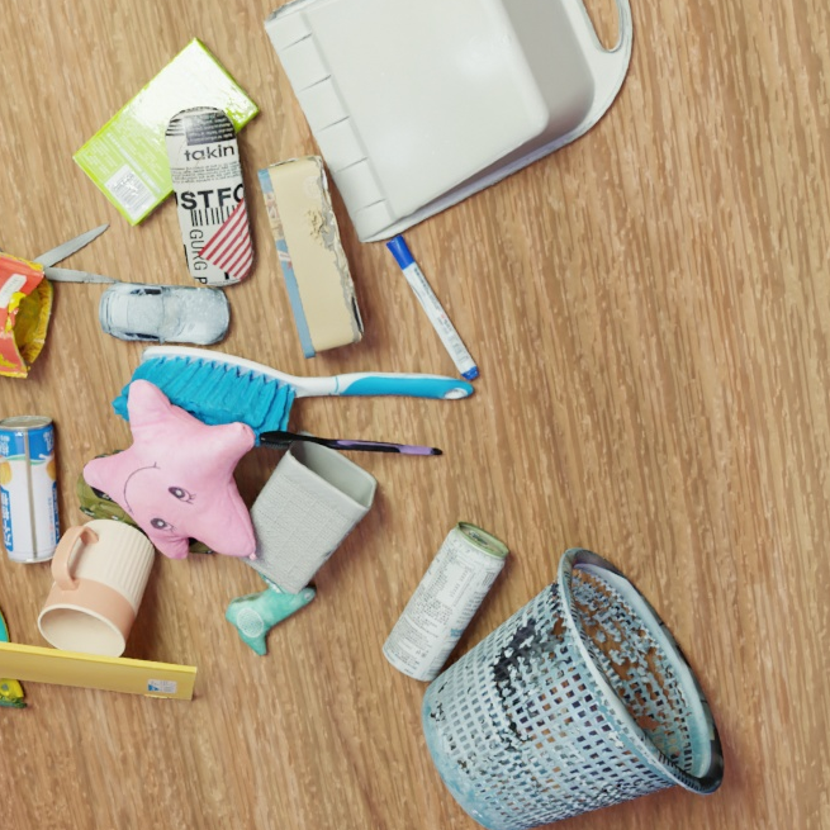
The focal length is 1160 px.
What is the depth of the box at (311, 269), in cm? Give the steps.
Edge pixels: (289, 159), (336, 348)
Actual size across the line of sight ≈ 17.1 cm
Apparent size = √((336 - 289)² + (348 - 159)²) = 195 px
Distance = focal length × actual size / apparent size = 1160 × 17.1 / 195 = 101.7 cm
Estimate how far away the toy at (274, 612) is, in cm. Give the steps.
Edge pixels: (314, 587), (256, 654)
Actual size across the line of sight ≈ 8.5 cm
Apparent size = √((314 - 256)² + (654 - 587)²) = 89 px
Distance = focal length × actual size / apparent size = 1160 × 8.5 / 89 = 110.8 cm
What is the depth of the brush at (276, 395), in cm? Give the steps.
Edge pixels: (141, 356), (472, 395)
Actual size across the line of sight ≈ 30.2 cm
Apparent size = √((472 - 141)² + (395 - 356)²) = 333 px
Distance = focal length × actual size / apparent size = 1160 × 30.2 / 333 = 105.2 cm
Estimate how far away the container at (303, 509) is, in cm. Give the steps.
Edge pixels: (345, 456), (261, 575)
Actual size across the line of sight ≈ 13.5 cm
Apparent size = √((345 - 261)² + (575 - 456)²) = 146 px
Distance = focal length × actual size / apparent size = 1160 × 13.5 / 146 = 107.3 cm
